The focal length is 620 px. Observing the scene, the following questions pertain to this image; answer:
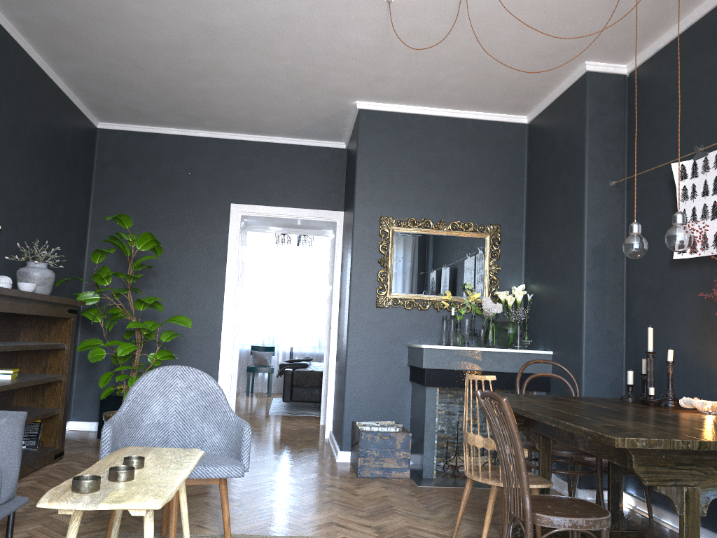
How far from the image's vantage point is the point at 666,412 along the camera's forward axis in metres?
2.82

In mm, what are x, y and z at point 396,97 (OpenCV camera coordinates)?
(316, -1507, 5146)

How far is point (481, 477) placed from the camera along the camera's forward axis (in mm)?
2876

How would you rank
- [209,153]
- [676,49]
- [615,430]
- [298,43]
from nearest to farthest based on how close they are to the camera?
1. [615,430]
2. [676,49]
3. [298,43]
4. [209,153]

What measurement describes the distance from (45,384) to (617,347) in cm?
410

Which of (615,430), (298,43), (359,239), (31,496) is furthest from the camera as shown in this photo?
(359,239)

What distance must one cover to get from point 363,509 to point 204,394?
1241 millimetres

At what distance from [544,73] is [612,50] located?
0.52m

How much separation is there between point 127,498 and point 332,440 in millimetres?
4200

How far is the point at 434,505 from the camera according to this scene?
380cm

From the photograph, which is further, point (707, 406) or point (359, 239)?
point (359, 239)

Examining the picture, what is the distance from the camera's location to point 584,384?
13.7 ft

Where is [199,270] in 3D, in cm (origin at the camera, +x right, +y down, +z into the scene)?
(-157, -9, 616)

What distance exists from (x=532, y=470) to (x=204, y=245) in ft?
12.1

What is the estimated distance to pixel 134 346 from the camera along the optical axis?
191 inches

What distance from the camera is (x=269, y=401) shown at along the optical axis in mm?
9353

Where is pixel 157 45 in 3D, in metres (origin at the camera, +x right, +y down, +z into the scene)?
(-1.44, -1.67, 4.43)

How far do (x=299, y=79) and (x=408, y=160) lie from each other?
3.72 feet

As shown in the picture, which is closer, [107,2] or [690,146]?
[690,146]

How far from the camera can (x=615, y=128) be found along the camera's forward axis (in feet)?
14.3

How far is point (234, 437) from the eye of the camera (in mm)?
2923

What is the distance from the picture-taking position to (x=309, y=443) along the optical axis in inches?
229
